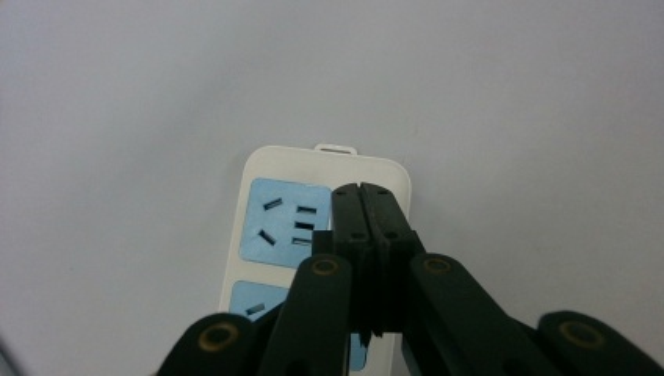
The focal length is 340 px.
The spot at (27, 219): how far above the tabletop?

Roughly 0.000 m

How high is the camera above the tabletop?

Roughly 0.167 m

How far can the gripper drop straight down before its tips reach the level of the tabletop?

Roughly 0.054 m

